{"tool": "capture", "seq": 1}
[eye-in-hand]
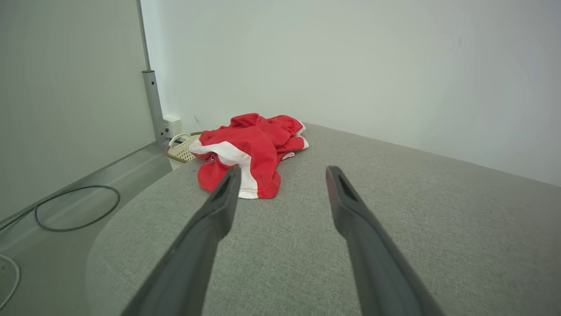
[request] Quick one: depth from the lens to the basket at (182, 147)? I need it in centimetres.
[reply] 84.7 cm, roughly.
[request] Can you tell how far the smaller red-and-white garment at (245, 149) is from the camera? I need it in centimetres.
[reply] Close to 30.5 cm.
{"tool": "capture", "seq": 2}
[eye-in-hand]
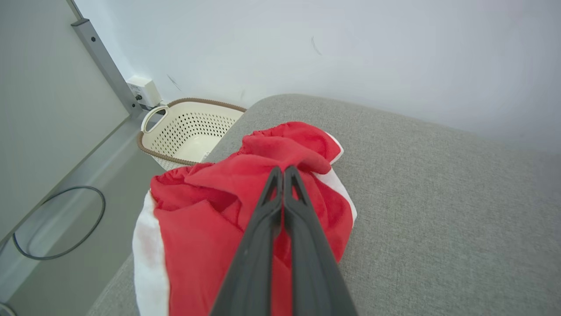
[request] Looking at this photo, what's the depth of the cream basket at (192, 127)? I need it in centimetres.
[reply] It's roughly 70.8 cm from the lens.
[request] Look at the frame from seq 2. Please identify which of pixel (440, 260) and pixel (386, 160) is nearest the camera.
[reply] That would be pixel (440, 260).
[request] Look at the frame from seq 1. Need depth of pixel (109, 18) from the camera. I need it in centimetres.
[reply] I'd say 64.0 cm.
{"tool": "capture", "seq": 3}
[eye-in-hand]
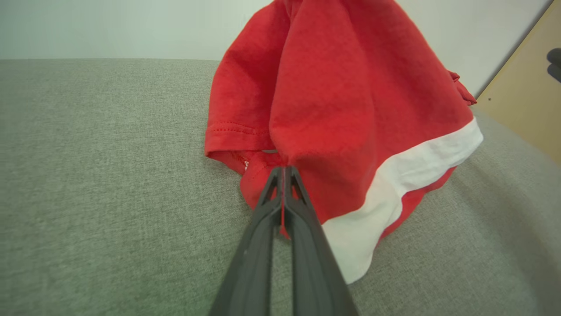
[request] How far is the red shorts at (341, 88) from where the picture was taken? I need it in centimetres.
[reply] Around 12.4 cm.
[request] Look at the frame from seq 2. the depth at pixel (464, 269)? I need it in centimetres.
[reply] It's roughly 15.3 cm from the lens.
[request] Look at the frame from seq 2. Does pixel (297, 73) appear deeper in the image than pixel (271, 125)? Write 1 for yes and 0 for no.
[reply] 1
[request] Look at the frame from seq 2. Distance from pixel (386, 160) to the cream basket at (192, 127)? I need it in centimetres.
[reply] Around 62.9 cm, point to point.
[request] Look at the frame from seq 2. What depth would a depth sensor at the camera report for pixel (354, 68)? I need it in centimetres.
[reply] Approximately 40.4 cm.
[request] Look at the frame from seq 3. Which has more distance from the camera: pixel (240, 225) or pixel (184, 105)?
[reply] Probably pixel (184, 105).
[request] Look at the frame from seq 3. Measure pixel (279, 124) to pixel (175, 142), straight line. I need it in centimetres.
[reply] They're about 9.3 cm apart.
